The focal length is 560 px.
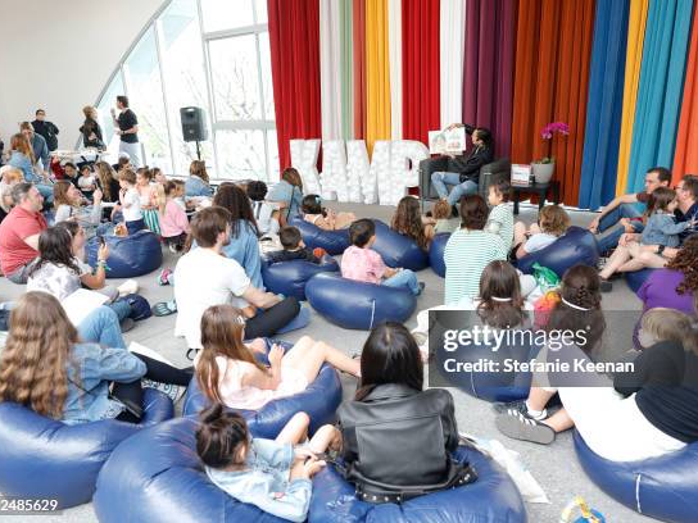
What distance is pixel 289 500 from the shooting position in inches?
69.9

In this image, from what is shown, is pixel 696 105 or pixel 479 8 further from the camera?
pixel 479 8

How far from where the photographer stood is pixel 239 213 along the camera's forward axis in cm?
372

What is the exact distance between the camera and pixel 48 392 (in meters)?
2.15

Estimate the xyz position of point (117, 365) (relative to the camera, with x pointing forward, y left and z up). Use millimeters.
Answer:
(2399, 991, -448)

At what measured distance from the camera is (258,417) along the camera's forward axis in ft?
7.52

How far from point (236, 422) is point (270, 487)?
25 centimetres

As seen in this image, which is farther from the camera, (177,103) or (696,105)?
(177,103)

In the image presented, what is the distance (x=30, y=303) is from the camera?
2.10m

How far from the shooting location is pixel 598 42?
5.68m

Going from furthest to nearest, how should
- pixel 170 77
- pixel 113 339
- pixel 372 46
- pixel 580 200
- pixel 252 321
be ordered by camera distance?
1. pixel 170 77
2. pixel 372 46
3. pixel 580 200
4. pixel 252 321
5. pixel 113 339

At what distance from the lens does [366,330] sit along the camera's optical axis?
3.65m

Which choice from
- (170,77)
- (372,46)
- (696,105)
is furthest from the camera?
(170,77)

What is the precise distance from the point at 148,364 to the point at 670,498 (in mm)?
2313

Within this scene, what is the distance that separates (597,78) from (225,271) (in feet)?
15.3

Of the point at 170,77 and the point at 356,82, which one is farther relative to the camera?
the point at 170,77

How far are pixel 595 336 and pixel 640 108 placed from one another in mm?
4034

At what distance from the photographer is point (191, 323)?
311 centimetres

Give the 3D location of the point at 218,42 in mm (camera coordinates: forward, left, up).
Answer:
(9710, 2261, 3801)

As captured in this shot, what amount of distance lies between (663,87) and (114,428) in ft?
18.3

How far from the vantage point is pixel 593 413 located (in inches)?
86.1

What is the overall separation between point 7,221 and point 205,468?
3.24 meters

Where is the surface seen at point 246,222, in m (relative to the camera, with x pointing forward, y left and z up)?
(3.75, 0.69, 0.26)
